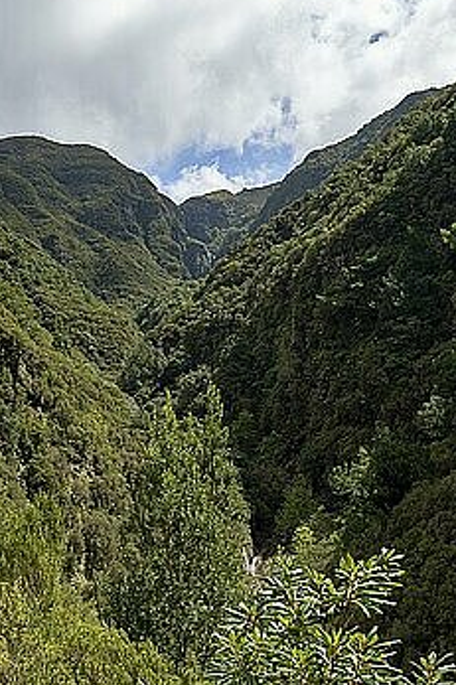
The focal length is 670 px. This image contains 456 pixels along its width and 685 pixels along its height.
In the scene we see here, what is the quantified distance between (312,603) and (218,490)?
59.0 ft

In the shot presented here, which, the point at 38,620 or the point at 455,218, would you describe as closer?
the point at 38,620

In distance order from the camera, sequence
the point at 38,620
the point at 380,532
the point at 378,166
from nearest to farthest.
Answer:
the point at 38,620 < the point at 380,532 < the point at 378,166

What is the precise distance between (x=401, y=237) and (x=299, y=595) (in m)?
50.2

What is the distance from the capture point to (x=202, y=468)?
2380 centimetres

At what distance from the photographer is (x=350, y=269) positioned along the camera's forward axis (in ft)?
177

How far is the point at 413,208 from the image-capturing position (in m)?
55.3

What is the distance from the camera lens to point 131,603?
19.1 m

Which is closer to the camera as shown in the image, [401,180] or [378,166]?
[401,180]

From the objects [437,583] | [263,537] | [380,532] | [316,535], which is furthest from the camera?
[263,537]

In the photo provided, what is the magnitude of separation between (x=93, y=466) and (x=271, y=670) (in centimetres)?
4117

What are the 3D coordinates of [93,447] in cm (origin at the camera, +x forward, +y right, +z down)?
(4612, -935, 732)

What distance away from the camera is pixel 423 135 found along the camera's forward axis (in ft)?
215

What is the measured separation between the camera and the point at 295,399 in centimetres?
5286

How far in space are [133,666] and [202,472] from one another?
568 inches

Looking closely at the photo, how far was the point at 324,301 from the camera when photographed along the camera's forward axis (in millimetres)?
54240

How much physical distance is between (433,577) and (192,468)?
794 centimetres

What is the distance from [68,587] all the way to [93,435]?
119 feet

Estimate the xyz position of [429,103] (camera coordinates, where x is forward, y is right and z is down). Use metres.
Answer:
(78.58, 22.50, -26.70)

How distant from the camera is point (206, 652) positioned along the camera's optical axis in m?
17.1

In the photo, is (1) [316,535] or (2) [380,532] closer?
(2) [380,532]

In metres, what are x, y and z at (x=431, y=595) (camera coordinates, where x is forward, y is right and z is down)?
(19.05, 5.71, 7.15)

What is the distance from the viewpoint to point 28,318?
7021cm
